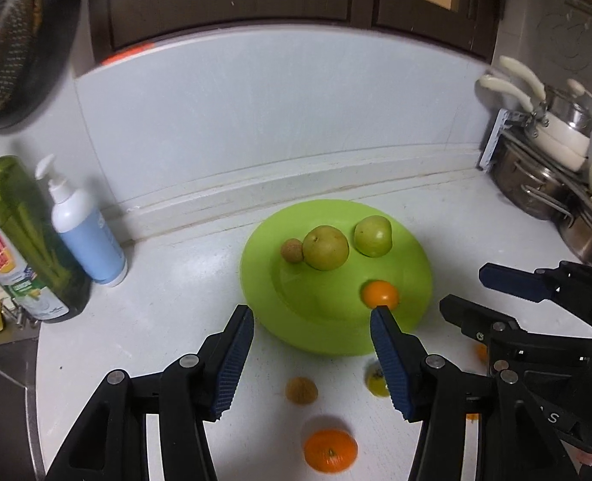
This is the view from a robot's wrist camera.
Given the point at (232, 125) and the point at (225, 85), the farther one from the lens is the point at (232, 125).
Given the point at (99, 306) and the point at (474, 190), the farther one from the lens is the point at (474, 190).
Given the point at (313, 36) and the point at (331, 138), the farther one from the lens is the point at (331, 138).
